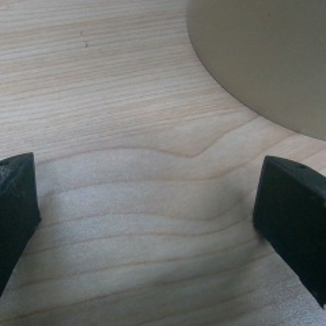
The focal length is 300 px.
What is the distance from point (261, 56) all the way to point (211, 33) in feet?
0.112

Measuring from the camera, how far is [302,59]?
0.454ft

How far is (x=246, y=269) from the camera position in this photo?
0.130 m

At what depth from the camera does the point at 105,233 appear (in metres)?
0.127

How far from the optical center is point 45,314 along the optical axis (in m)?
0.109

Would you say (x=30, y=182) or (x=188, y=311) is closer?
(x=30, y=182)

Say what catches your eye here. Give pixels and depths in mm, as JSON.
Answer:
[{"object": "beige tub", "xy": [306, 61], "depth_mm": 138}]

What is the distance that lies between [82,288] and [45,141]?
0.234ft

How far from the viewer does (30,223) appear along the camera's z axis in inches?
3.49

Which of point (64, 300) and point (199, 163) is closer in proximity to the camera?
point (64, 300)

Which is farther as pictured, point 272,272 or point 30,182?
point 272,272

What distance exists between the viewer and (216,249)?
132 millimetres

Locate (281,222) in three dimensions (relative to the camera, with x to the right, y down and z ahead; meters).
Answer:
(0.035, 0.018, 0.095)

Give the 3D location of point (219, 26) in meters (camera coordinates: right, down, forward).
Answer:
(0.029, -0.072, 0.161)

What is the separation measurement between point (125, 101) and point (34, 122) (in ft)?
0.162

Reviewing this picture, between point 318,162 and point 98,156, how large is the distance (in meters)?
0.111

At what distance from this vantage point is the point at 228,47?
0.526ft

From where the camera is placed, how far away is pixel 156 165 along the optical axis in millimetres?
145
